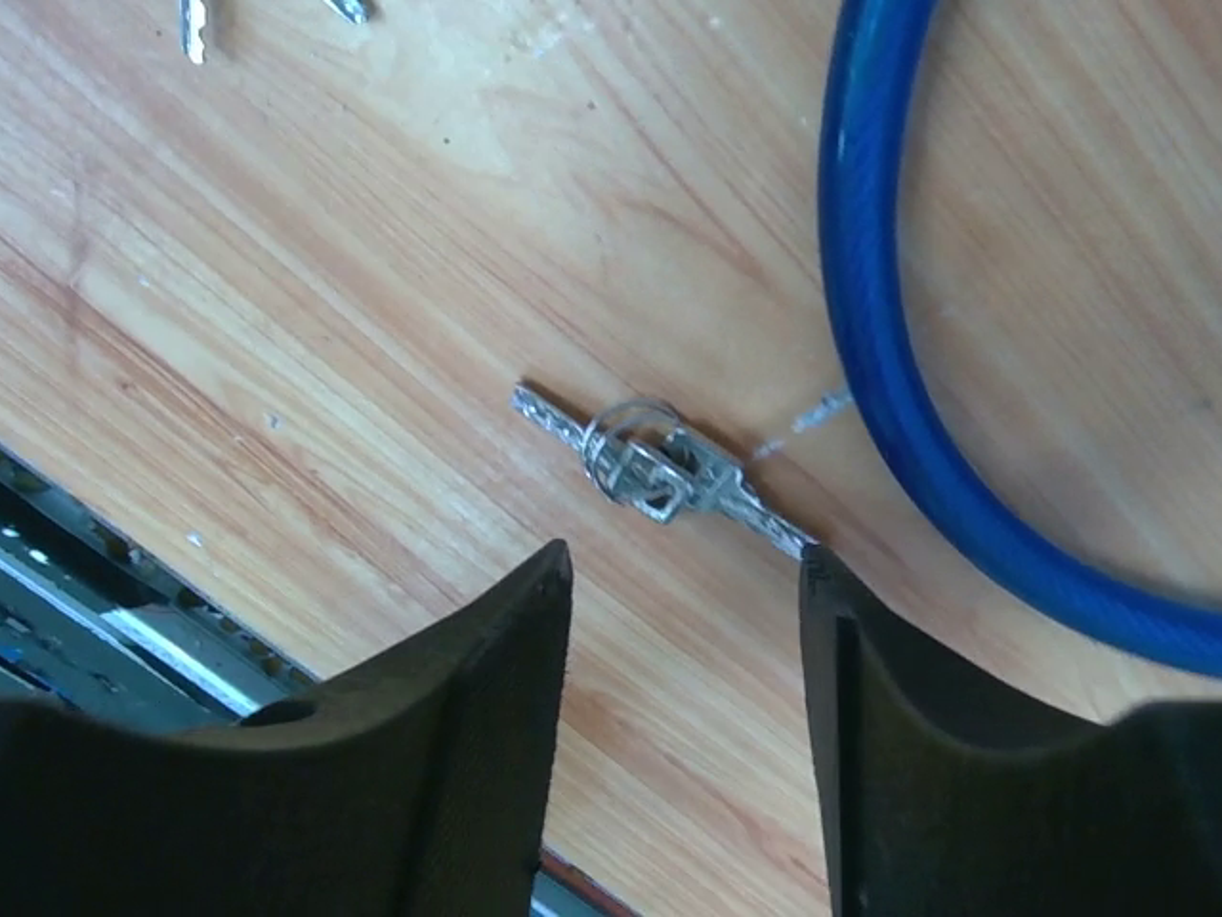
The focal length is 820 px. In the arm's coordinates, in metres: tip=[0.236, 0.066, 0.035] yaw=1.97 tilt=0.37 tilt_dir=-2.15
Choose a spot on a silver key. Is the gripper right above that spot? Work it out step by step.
Silver key: pixel (671, 476)
Where the gripper would land: (712, 502)
Offset right in the picture ~ -0.008 m
Offset up in the picture ~ 0.006 m
Picture right, in the arm's axes = (cos(yaw), sin(yaw)) = (cos(1.97), sin(1.97)) = (-0.389, 0.921)
Picture up, in the arm's axes = (-sin(yaw), cos(yaw)) = (-0.921, -0.389)
Move = offset right * picture right + offset up * picture up = -0.008 * (-0.389, 0.921) + 0.006 * (-0.921, -0.389) = (-0.002, -0.010) m
Goal = tip + move = (0.236, 0.066) + (-0.002, -0.010) = (0.234, 0.056) m
Distance to move = sqrt((-0.002)**2 + (-0.010)**2) = 0.010 m
Lined up (within 0.02 m)? 0.010 < 0.02, so yes
